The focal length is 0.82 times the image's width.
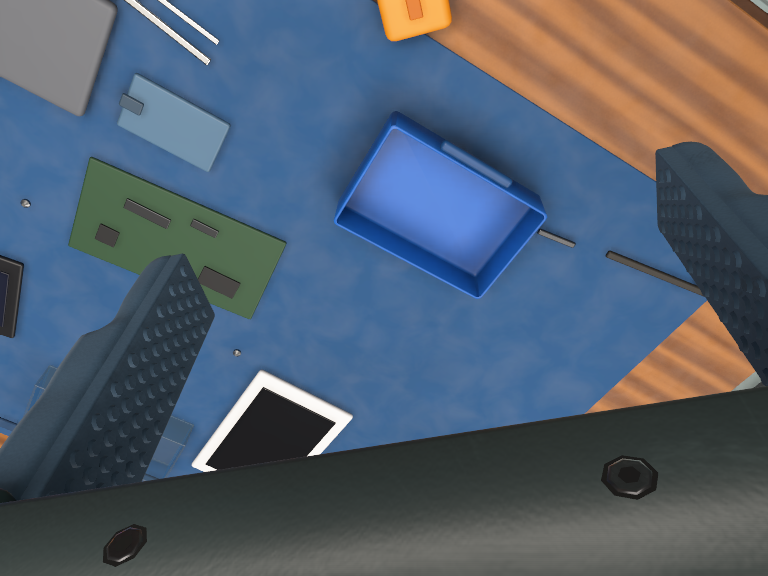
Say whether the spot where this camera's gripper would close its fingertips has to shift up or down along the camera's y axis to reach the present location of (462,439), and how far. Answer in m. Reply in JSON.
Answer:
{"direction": "down", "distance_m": 0.027}

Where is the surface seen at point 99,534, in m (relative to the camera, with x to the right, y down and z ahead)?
(-0.030, 0.026, 0.068)

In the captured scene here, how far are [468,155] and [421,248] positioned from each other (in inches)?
5.27

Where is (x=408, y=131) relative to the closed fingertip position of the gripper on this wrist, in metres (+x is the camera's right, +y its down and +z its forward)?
(0.015, -0.133, 0.434)

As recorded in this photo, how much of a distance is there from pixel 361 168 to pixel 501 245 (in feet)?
0.584

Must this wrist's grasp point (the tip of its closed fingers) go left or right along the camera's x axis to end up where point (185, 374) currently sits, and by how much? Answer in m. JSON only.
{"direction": "left", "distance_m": 0.052}

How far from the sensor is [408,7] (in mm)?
540

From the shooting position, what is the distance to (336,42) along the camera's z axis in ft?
1.921

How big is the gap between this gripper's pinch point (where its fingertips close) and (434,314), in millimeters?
602

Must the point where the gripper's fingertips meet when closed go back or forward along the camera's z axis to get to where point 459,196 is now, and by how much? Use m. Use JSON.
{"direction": "forward", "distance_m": 0.510}

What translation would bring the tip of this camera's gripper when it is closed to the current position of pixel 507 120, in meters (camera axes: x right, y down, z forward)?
(0.113, -0.152, 0.467)

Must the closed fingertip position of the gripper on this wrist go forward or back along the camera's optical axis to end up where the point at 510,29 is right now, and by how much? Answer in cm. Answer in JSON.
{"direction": "forward", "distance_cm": 42.4}

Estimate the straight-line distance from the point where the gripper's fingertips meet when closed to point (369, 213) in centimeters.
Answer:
53.0

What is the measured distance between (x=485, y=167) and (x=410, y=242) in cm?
13.0

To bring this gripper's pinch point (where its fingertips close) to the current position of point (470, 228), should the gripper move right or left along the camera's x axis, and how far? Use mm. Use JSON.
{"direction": "right", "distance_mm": 86}

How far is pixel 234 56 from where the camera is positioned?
23.49 inches

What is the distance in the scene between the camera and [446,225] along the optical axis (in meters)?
0.682

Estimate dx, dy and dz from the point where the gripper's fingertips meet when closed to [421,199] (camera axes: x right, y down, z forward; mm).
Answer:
(32, -81, 514)

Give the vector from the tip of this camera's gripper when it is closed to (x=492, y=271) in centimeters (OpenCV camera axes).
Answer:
(10.9, -0.6, 52.8)

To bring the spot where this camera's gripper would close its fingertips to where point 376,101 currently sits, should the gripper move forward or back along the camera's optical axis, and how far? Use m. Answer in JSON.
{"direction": "forward", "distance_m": 0.462}
